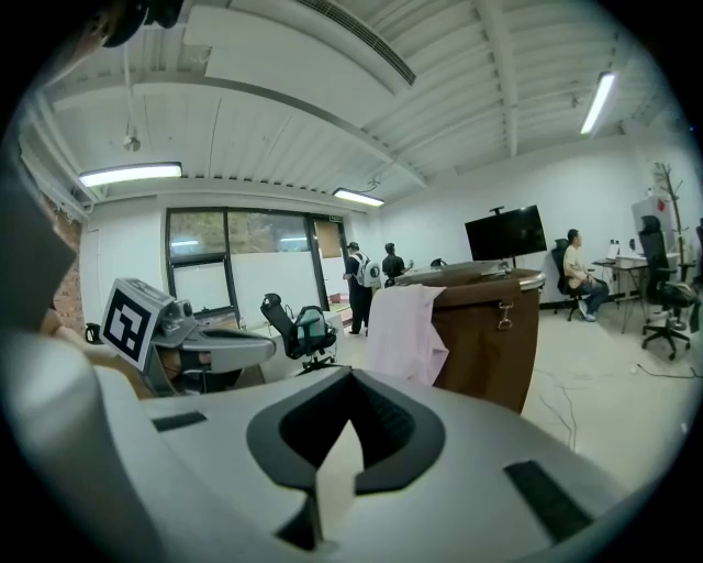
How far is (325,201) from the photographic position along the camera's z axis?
3.28 meters

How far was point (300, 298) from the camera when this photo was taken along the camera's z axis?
3.23 m

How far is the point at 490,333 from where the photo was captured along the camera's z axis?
281 mm

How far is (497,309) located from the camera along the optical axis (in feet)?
0.90

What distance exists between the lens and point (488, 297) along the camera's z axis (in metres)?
0.28

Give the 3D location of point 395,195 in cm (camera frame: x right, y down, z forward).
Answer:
(110.9, -204.4, 368.2)

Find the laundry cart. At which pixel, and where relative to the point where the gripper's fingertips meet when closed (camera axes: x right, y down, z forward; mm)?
(492,330), offset (309, 55, 173)

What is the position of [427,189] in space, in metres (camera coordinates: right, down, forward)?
(1.691, -1.958, 3.158)

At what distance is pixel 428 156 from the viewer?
2351 millimetres

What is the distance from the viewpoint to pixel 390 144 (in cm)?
202.7

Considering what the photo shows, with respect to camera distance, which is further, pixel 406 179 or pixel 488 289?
pixel 406 179

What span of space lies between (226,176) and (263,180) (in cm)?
59.5

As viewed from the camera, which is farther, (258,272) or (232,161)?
(258,272)

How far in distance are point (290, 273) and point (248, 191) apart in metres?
1.64

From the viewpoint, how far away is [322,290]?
3.52m

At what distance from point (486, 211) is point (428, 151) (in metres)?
1.53

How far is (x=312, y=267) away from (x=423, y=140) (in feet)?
10.01

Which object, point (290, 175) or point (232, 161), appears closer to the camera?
point (232, 161)

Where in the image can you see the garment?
[404, 328]
